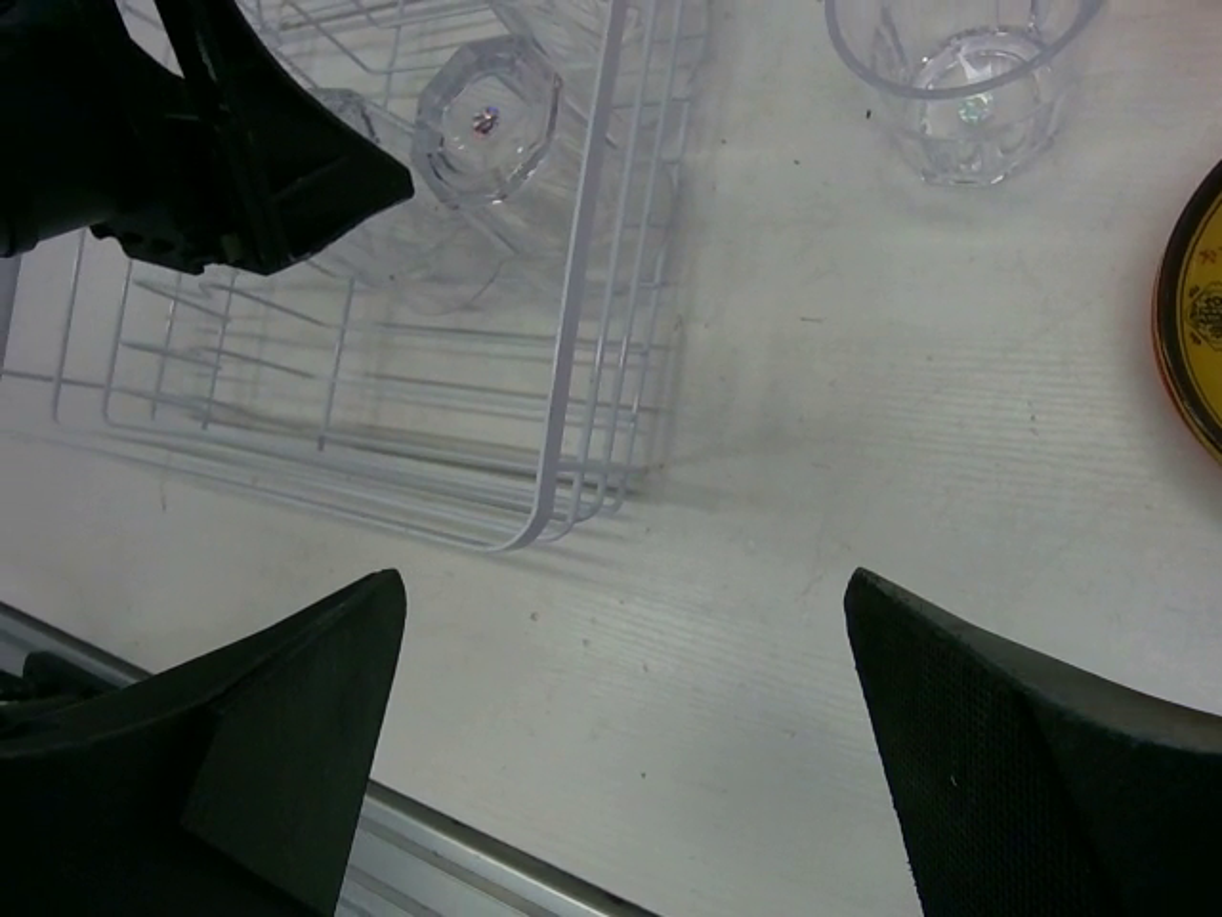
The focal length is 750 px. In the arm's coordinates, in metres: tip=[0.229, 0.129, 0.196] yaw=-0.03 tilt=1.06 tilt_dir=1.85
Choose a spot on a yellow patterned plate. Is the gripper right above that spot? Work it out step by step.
Yellow patterned plate: pixel (1190, 276)
Going straight down, the gripper lands at: (834, 554)
Offset right in the image ≈ 0.123 m
Offset up in the image ≈ 0.091 m
Image right, in the arm's axes = (cos(yaw), sin(yaw)) = (cos(-0.03), sin(-0.03)) = (1.000, -0.030)
Image up, in the arm's axes = (-sin(yaw), cos(yaw)) = (0.030, 1.000)
Move = offset right × image right + offset up × image up = 0.123 × (1.000, -0.030) + 0.091 × (0.030, 1.000) = (0.126, 0.087) m
Goal = tip + move = (0.229, 0.129) + (0.126, 0.087) = (0.355, 0.216) m
Distance to move = √(0.126² + 0.087²) = 0.153 m
Lined up (within 0.02 m)? 0.153 ≥ 0.02, so no
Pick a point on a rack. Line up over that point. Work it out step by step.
Rack: pixel (489, 425)
Going straight down, the gripper lands at: (834, 554)
Offset right in the image ≈ -0.177 m
Offset up in the image ≈ 0.068 m
Image right, in the arm's axes = (cos(yaw), sin(yaw)) = (cos(-0.03), sin(-0.03)) = (1.000, -0.030)
Image up, in the arm's axes = (-sin(yaw), cos(yaw)) = (0.030, 1.000)
Move = offset right × image right + offset up × image up = -0.177 × (1.000, -0.030) + 0.068 × (0.030, 1.000) = (-0.175, 0.073) m
Goal = tip + move = (0.229, 0.129) + (-0.175, 0.073) = (0.054, 0.202) m
Distance to move = √((-0.175)² + 0.073²) = 0.190 m
Already lined up (within 0.02 m)? 0.190 ≥ 0.02, so no
